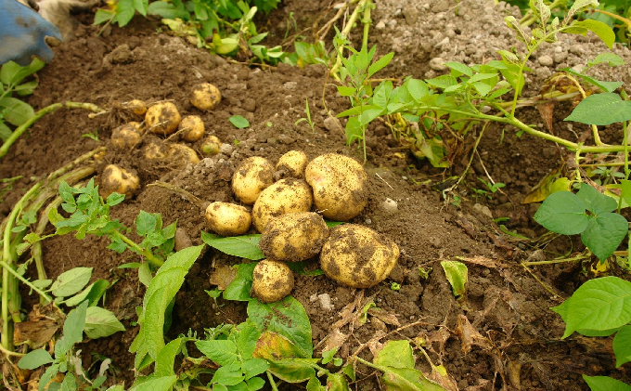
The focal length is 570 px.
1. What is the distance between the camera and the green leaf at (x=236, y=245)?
574 millimetres
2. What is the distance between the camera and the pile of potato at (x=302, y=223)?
548 millimetres
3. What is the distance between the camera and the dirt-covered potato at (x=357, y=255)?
537 millimetres
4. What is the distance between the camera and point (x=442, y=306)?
546 millimetres
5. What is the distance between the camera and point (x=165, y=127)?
769 millimetres
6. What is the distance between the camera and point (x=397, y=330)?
515 millimetres
